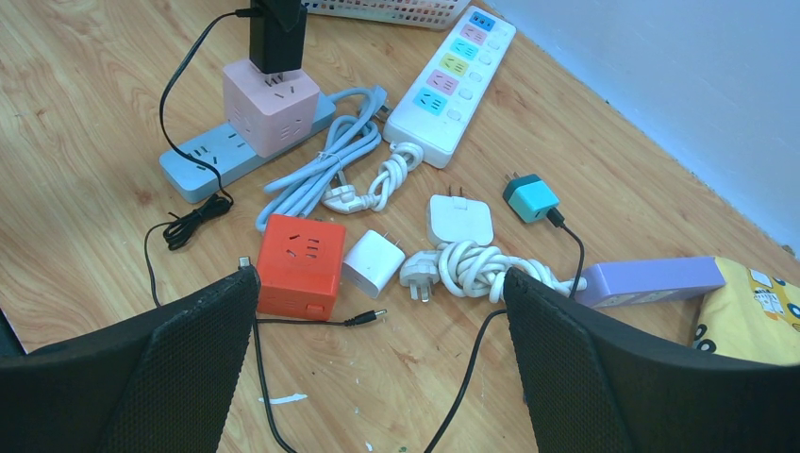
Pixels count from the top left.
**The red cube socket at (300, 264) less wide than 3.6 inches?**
Yes

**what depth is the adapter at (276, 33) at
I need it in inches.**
About 11.9 inches

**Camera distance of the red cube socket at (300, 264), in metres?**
About 0.290 metres

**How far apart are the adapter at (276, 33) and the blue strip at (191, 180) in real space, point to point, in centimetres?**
About 14.0 centimetres

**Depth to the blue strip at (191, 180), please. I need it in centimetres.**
About 34.0 centimetres

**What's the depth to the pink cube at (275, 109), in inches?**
About 12.9 inches

